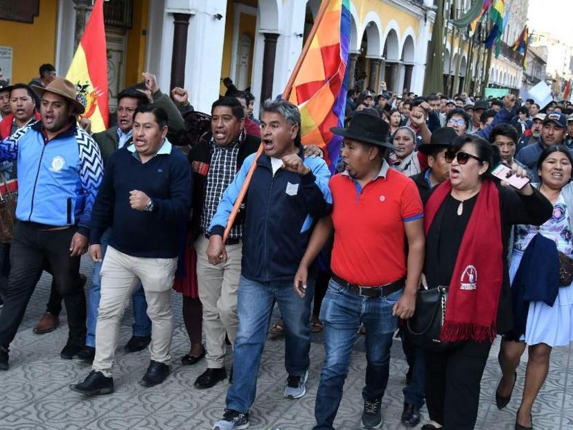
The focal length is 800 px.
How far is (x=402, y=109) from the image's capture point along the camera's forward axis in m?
14.2

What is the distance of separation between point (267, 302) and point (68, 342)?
65.4 inches

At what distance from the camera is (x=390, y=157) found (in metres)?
7.01

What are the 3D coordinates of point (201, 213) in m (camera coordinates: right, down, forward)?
(-0.55, -0.01, 5.16)

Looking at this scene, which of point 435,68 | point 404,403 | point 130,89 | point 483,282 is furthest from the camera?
point 435,68

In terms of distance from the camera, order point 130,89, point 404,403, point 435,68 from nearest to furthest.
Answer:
point 404,403 → point 130,89 → point 435,68

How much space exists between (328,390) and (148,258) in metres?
1.37

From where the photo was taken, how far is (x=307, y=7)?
2515 centimetres

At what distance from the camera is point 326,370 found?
4.37 meters

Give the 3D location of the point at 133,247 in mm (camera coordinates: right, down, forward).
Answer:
(-940, 202, 4844)

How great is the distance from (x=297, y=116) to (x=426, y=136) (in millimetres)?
2499

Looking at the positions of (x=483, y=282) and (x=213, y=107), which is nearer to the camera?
(x=483, y=282)

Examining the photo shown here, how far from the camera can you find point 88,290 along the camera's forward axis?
7.27 meters

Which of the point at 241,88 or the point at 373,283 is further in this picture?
the point at 241,88

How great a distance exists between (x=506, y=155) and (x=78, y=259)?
304 cm

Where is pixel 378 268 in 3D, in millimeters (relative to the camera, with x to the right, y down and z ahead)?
(490, 283, 4266)

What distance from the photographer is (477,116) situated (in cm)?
1311

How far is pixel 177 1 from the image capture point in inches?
642

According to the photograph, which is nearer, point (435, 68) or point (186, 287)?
point (186, 287)

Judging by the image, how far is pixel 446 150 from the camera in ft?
15.5

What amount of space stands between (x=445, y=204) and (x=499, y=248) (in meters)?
0.35

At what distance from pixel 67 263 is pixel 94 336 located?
0.59 m

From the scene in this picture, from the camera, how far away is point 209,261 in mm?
4695
